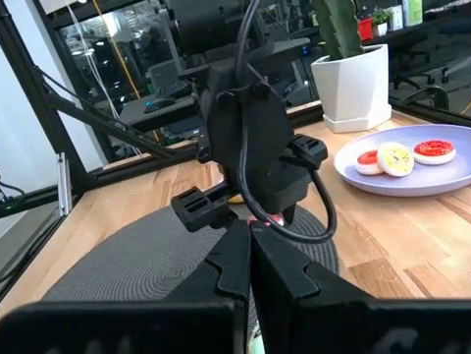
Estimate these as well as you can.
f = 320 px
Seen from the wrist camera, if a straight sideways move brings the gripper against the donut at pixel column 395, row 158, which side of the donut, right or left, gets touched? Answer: Left
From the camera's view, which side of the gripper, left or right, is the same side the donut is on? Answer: Right
